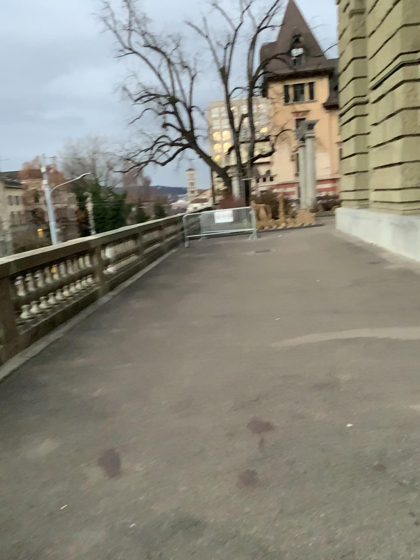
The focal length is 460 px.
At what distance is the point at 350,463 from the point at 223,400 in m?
1.19

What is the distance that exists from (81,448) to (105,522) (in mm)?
826

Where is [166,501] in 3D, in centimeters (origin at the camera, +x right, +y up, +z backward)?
(-22, -117, -238)

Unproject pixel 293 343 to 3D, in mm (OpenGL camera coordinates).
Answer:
(826, -683, -4543)

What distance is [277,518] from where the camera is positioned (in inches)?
84.1

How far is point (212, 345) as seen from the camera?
15.7 ft

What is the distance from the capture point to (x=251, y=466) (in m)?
2.58

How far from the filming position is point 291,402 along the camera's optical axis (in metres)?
3.29

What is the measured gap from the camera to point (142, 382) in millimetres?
4047

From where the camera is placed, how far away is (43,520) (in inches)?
93.4

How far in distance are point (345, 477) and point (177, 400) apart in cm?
154

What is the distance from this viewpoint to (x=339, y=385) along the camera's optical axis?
3.48 metres

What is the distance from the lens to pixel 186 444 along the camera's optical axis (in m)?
2.90

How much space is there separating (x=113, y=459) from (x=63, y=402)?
3.85 ft

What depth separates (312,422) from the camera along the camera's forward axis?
297 cm

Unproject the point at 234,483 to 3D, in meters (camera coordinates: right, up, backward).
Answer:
(0.13, -1.11, -2.44)
